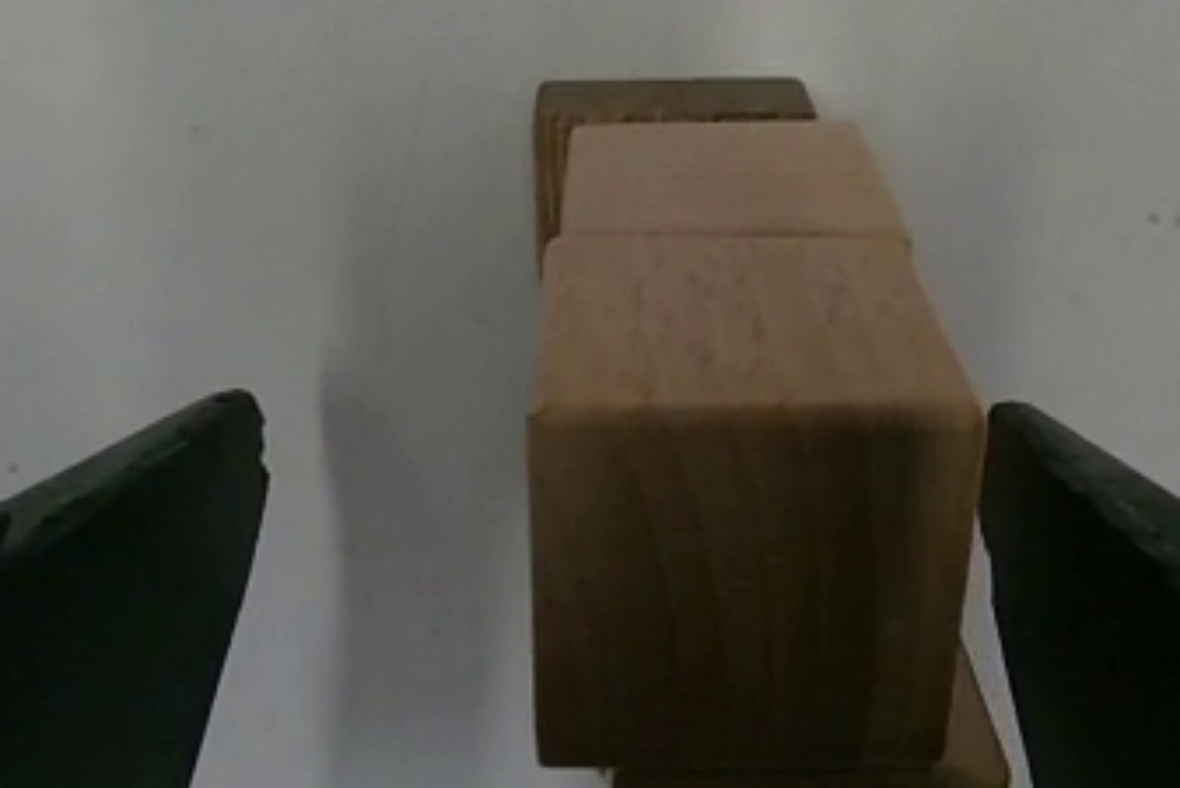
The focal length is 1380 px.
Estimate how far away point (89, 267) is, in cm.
16.2
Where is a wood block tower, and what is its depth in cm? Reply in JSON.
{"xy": [758, 429], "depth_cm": 8.8}
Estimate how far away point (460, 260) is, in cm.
16.3
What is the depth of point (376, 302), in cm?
16.5
